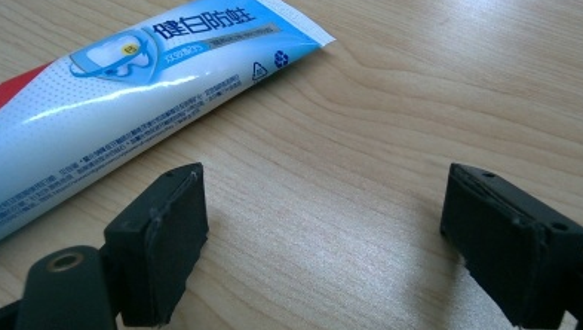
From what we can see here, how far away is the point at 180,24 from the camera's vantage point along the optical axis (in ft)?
0.400

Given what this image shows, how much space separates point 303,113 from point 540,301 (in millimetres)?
92

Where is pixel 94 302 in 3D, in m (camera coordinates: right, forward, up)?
(-0.030, 0.049, -0.021)

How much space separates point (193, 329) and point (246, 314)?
0.051 ft

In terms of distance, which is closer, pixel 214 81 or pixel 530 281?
pixel 530 281

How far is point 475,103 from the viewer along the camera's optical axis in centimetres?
12.8

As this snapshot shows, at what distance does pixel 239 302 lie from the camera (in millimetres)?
95

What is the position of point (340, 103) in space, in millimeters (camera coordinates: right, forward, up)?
(20, 130, 25)

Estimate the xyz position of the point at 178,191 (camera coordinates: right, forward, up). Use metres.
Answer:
(-0.026, 0.074, -0.006)

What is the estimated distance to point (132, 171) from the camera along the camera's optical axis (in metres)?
0.117

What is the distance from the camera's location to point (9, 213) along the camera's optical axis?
0.298 ft

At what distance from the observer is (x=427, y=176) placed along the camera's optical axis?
113 millimetres

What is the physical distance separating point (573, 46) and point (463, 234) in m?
0.127

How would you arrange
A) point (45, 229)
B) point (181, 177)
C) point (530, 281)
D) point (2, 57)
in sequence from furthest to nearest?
point (2, 57) > point (45, 229) > point (181, 177) > point (530, 281)

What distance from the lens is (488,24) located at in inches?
5.93

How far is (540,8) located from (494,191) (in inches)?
5.57

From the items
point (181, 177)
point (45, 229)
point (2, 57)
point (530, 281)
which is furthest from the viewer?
point (2, 57)

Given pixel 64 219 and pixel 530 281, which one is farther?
pixel 64 219

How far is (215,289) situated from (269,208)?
30mm

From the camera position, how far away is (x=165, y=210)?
66mm

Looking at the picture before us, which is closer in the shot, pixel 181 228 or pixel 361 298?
pixel 181 228

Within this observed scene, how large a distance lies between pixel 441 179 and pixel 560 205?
4.0 cm

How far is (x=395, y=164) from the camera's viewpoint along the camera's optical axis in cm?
11.6
